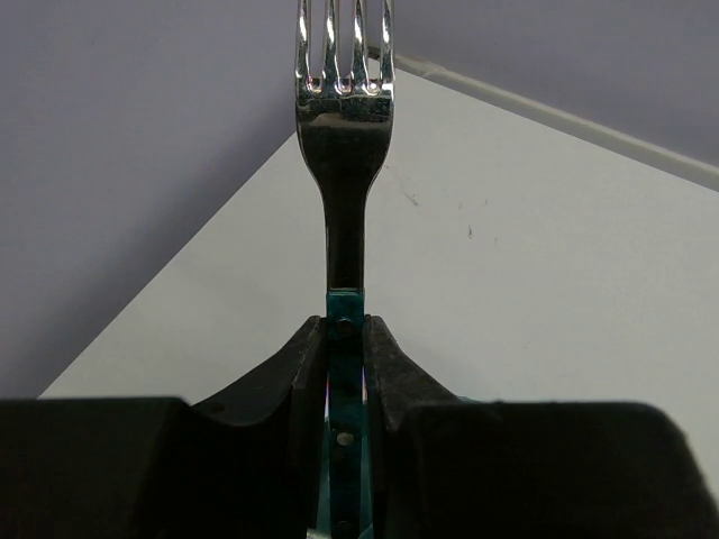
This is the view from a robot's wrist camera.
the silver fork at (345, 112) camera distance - 10.8 centimeters.
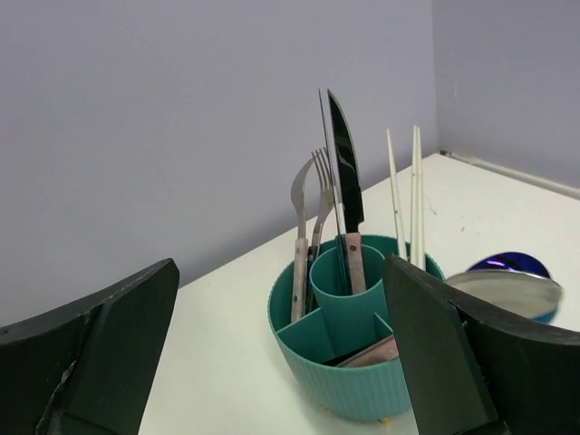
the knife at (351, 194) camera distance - 28.6 centimeters.
